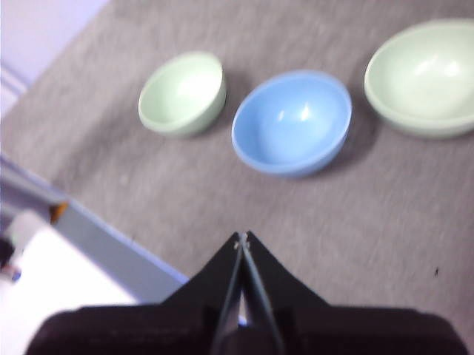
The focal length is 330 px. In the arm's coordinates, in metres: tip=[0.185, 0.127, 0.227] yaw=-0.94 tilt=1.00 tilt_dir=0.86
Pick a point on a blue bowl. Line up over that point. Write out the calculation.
Blue bowl: at (292, 122)
Spot straight below the gripper: (322, 331)
Gap right in the picture ≈ -0.004 m
Gap up in the picture ≈ 0.248 m
Picture right, in the arm's axes = (cos(yaw), sin(yaw)) = (cos(-0.94), sin(-0.94)) = (0.590, -0.808)
Picture up, in the arm's axes = (-sin(yaw), cos(yaw)) = (0.808, 0.590)
Move = gap right * picture right + gap up * picture up = -0.004 * (0.590, -0.808) + 0.248 * (0.808, 0.590) = (0.198, 0.150) m
Goal = tip + move = (0.185, 0.127) + (0.198, 0.150) = (0.383, 0.277) m
Distance to move = sqrt(0.198^2 + 0.150^2) = 0.248 m
Lined up before moving (within 0.02 m)? 0.248 >= 0.02, so no
